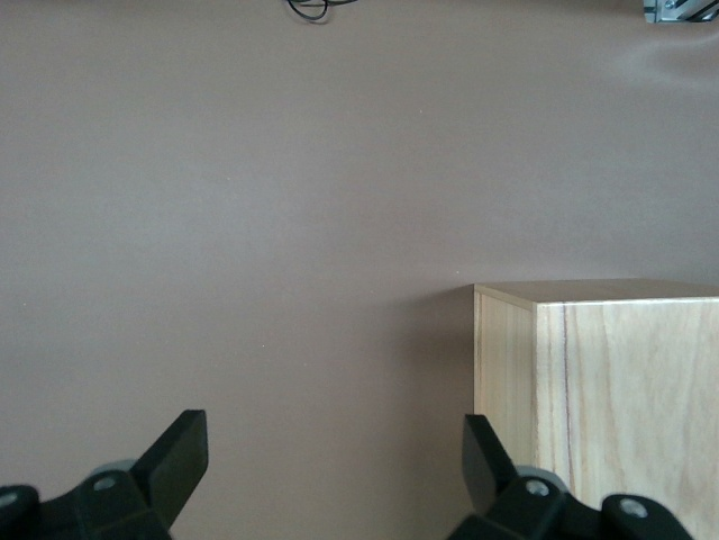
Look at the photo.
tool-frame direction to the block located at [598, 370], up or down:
down
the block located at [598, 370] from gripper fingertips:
36.6 cm
